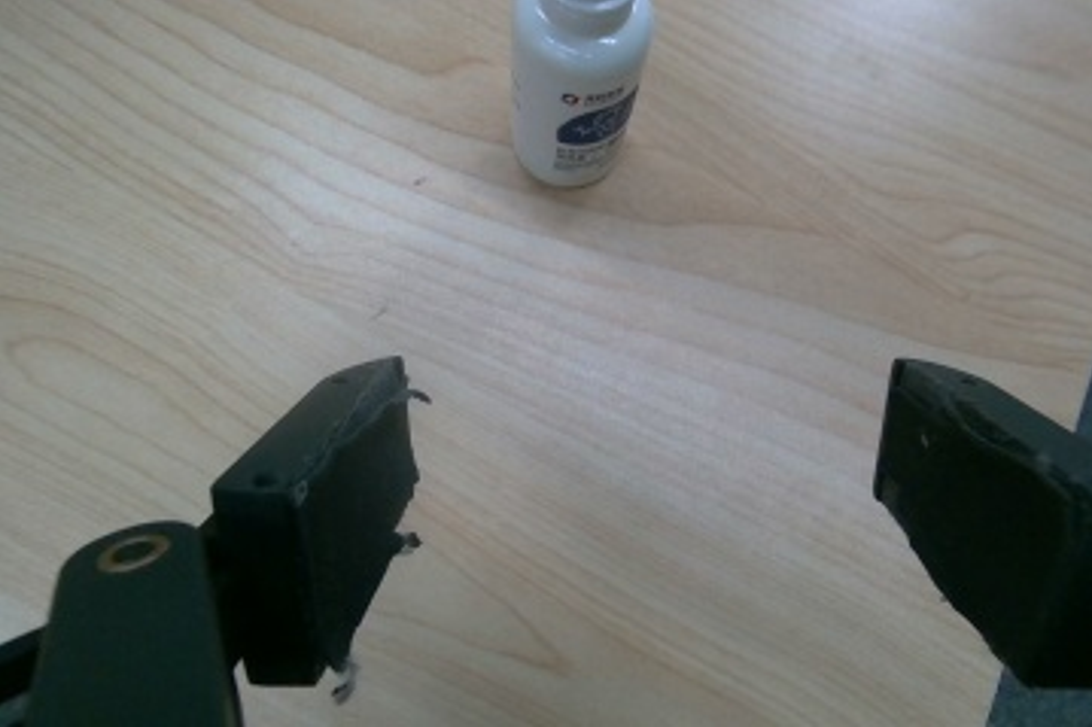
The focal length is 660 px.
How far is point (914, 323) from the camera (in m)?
0.184
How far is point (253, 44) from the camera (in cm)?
18.4
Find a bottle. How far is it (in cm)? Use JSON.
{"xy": [579, 89], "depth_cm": 14.2}
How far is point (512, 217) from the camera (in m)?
0.179
